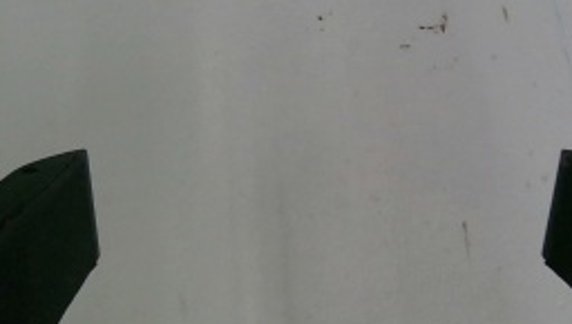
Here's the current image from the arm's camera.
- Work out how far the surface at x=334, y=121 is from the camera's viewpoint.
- 22 centimetres from the camera.
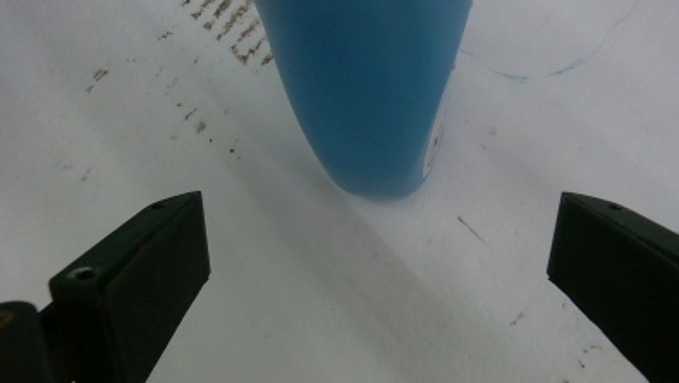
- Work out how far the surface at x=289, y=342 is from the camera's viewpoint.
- 16 centimetres from the camera.
